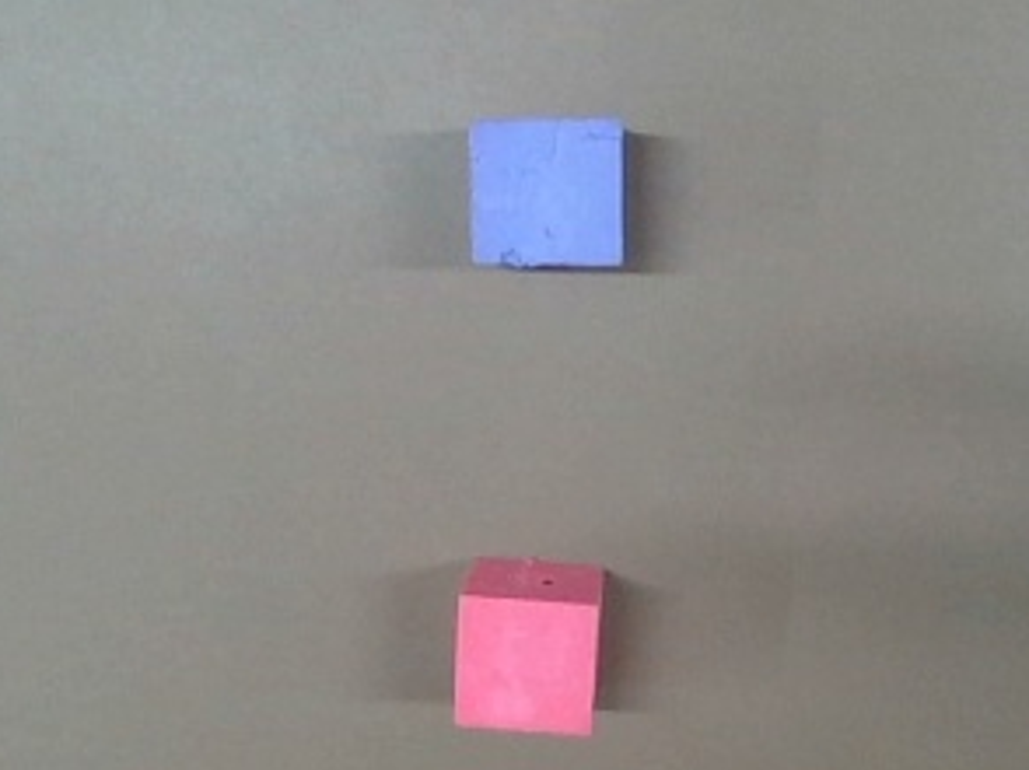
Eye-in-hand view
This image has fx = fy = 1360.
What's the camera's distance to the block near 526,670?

Approx. 58 cm

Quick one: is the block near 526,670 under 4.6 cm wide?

No

